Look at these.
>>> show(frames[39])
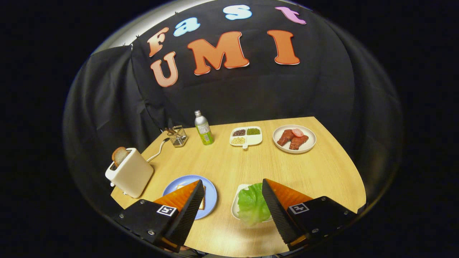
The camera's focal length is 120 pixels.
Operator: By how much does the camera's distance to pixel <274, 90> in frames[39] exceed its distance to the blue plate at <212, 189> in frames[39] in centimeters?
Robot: 31.3 cm
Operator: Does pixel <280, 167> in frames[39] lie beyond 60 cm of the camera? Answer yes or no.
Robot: No
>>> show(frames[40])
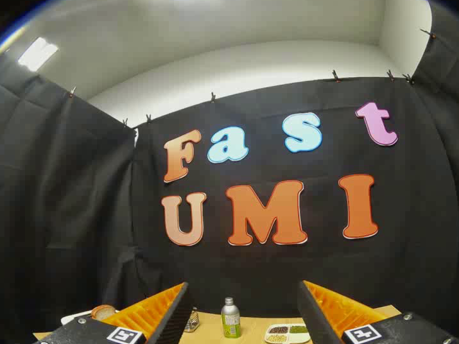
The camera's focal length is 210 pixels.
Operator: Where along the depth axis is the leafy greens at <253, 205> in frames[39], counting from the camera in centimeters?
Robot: 25.8 cm
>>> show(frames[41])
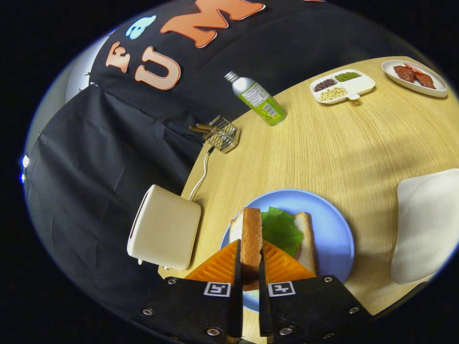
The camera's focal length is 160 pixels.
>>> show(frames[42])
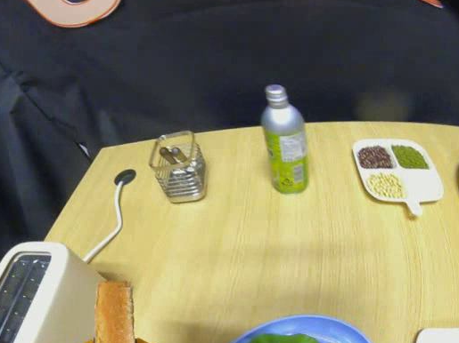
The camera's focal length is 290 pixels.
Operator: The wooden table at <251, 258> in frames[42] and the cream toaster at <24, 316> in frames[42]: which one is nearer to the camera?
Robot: The cream toaster
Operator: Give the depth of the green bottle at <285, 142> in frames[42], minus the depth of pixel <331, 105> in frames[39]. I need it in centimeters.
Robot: -17.6 cm
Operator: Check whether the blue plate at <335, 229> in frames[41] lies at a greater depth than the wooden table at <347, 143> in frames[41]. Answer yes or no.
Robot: No
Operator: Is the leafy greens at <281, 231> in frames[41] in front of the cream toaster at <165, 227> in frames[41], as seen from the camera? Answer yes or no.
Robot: Yes
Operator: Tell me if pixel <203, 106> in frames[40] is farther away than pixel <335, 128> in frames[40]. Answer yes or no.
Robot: Yes
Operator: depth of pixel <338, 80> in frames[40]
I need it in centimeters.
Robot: 102.1 cm
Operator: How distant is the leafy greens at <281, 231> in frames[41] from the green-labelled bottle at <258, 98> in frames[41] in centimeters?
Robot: 31.6 cm
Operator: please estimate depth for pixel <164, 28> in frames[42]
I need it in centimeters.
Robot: 60.6 cm
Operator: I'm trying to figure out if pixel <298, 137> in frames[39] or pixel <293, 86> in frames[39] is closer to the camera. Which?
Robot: Pixel <298, 137> in frames[39]
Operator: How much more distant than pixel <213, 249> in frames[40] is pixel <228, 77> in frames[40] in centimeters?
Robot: 62.6 cm
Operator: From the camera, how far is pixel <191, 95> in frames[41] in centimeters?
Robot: 74.6 cm
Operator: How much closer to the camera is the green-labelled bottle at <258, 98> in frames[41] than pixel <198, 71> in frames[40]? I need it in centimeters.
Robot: 144.0 cm
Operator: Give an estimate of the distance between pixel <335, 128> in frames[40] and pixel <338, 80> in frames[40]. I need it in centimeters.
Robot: 41.0 cm
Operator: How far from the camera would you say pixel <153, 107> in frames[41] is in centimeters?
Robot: 90.8 cm
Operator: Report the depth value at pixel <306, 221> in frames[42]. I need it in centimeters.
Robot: 43.1 cm
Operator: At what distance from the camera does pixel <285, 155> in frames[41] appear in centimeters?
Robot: 28.9 cm
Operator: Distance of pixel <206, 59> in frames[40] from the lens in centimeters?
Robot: 181.5 cm
